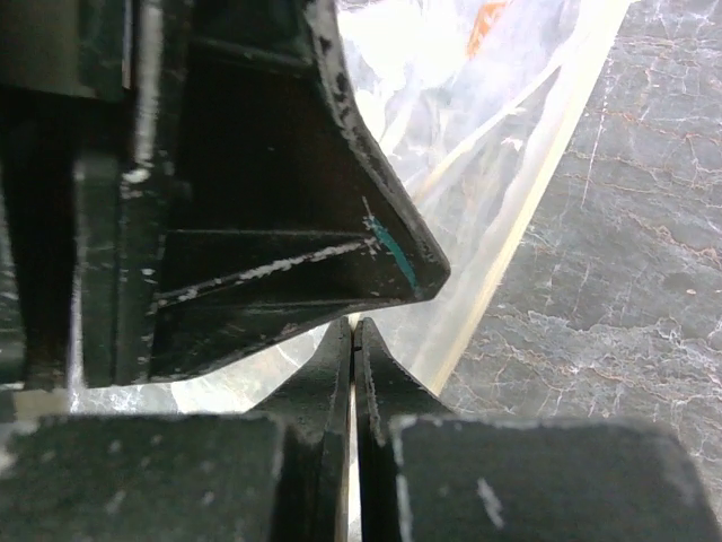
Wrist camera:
Distance of pixel 28,357 from camera < 3.5 centimeters? Yes or no?
no
pixel 429,507 further than 5 centimeters from cam
Yes or no?
no
hey which is further back, pixel 21,363 or pixel 591,328
pixel 591,328
At what distance from the camera does pixel 592,23 appear? No need to be exact.
31 centimeters
Find the depth of pixel 507,405. No need to be exact.
25 centimeters
Work out how far pixel 592,23 is from pixel 507,405. No need to be exact.
25 centimeters
